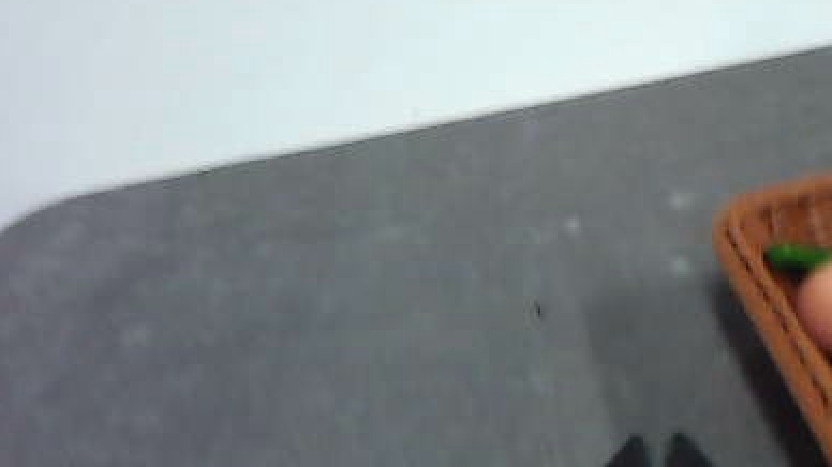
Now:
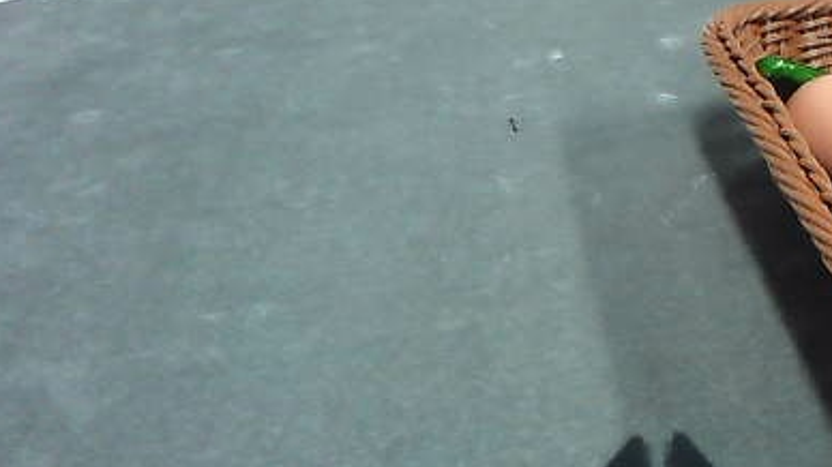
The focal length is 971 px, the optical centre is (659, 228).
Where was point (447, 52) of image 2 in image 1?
[469, 231]
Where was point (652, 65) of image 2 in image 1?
[665, 229]
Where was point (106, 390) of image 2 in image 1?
out of view
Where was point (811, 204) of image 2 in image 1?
[830, 435]
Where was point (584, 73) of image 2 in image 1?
[601, 245]
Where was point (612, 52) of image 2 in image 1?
[626, 218]
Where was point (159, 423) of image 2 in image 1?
out of view
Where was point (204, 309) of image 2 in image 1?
out of view
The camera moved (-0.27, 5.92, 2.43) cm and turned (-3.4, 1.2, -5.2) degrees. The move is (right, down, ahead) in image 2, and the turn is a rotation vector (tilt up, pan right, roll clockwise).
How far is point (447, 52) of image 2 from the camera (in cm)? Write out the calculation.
Same point in image 1: (469, 231)
Lens distortion: small
Corrected for the turn = (469, 231) rotated by (3.4, -1.2, 5.2) degrees = (451, 155)
Parallax in y = 155 − 52 = 103 px
Pixels from centre = 155 − 228 = -73 px
Depth = (focal length × move down − pixels from centre × move ahead) ÷ parallax = (971 × 5.92 − (-73) × 2.43) ÷ 103 = (5748.32 − (-177.39)) ÷ 103 = 5925.71 ÷ 103 = 57.5 cm
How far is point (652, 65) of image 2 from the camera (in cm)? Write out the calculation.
Same point in image 1: (665, 229)
Lens distortion: small
Corrected for the turn = (665, 229) rotated by (3.4, -1.2, 5.2) degrees = (647, 171)
Parallax in y = 171 − 65 = 106 px
Pixels from centre = 171 − 228 = -57 px
Depth = (focal length × move down − pixels from centre × move ahead) ÷ parallax = (971 × 5.92 − (-57) × 2.43) ÷ 106 = (5748.32 − (-138.51)) ÷ 106 = 5886.83 ÷ 106 = 55.5 cm
